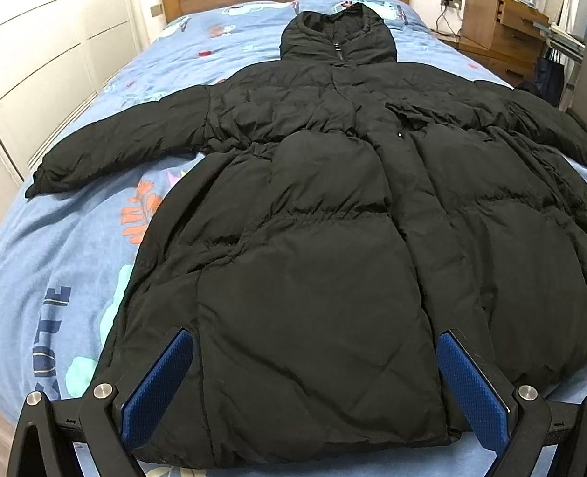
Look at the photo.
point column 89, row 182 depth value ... 33.7 cm
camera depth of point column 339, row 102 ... 36.1 cm
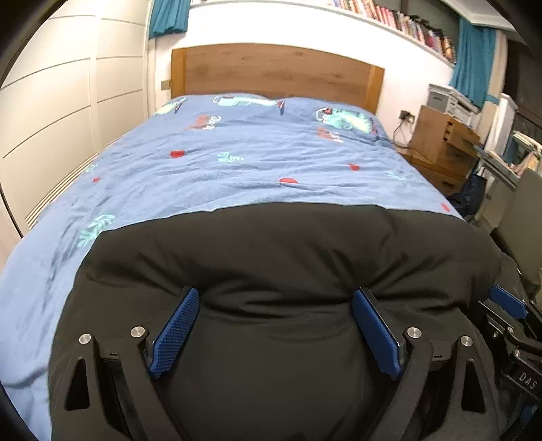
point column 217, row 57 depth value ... 104.5 cm
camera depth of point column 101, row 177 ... 42.3 cm
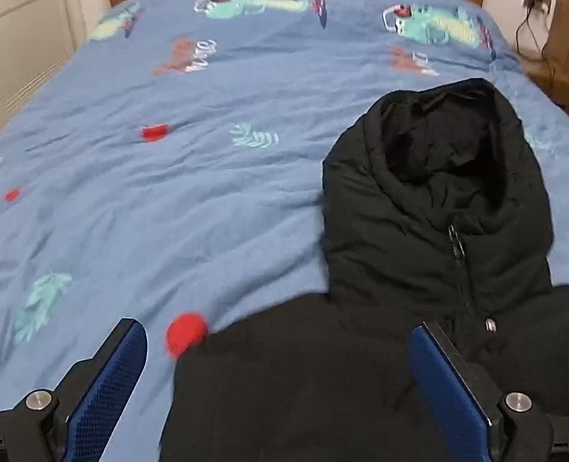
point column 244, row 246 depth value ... 39.3 cm
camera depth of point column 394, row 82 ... 69.6 cm
